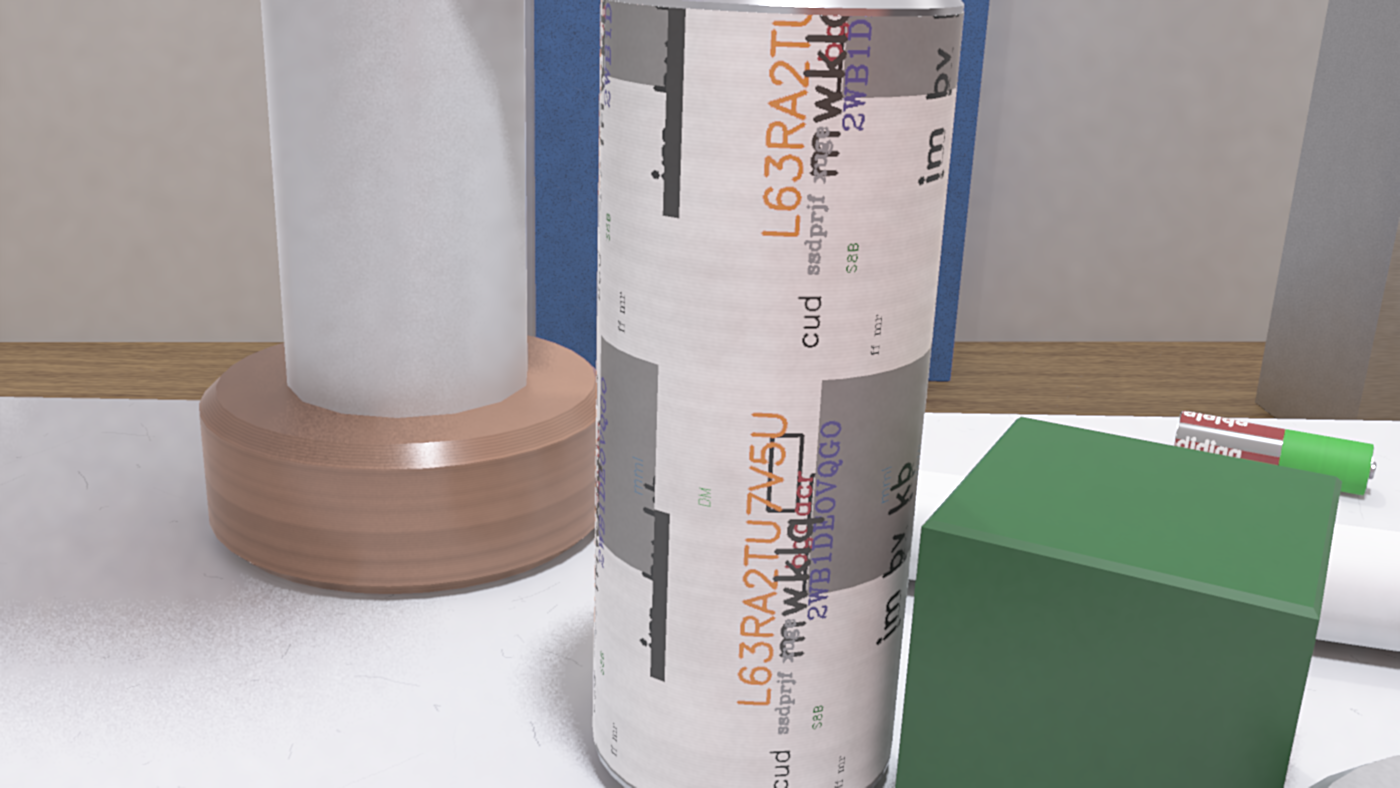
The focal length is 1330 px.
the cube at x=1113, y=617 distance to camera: 19.2 centimeters
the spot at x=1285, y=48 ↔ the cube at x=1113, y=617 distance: 268.2 centimeters
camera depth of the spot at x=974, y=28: 222.0 centimeters
